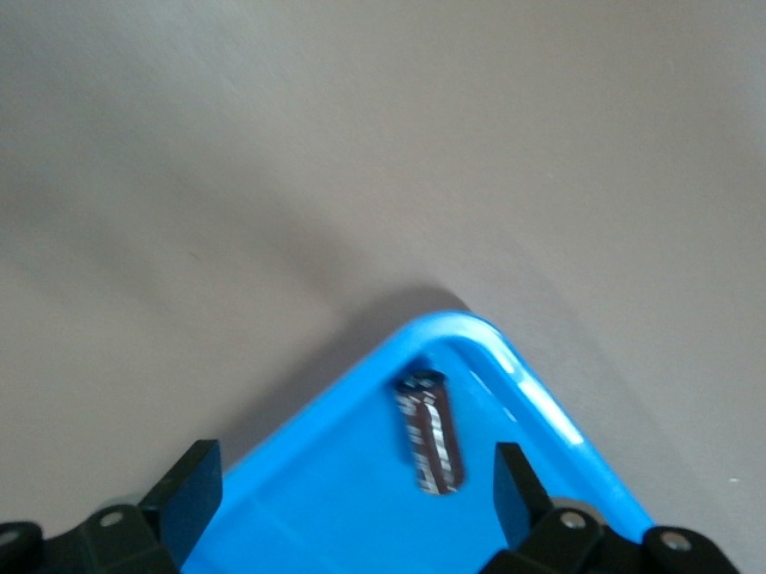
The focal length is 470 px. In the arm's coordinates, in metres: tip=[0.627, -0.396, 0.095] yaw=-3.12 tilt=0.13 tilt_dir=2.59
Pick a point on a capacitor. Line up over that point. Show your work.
Capacitor: pixel (429, 432)
Spot straight below the gripper: (351, 396)
Offset right in the image ≈ 0.040 m
Offset up in the image ≈ -0.023 m
Image right, in the arm's axes = (cos(yaw), sin(yaw)) = (cos(-3.12), sin(-3.12)) = (-1.000, -0.022)
Image up, in the arm's axes = (-sin(yaw), cos(yaw)) = (0.022, -1.000)
Move = offset right × image right + offset up × image up = 0.040 × (-1.000, -0.022) + (-0.023) × (0.022, -1.000) = (-0.041, 0.022) m
Goal = tip + move = (0.627, -0.396) + (-0.041, 0.022) = (0.586, -0.374) m
Length of the move = √((-0.041)² + 0.022²) = 0.047 m
Lined up to begin with (within 0.02 m)? 0.047 ≥ 0.02, so no
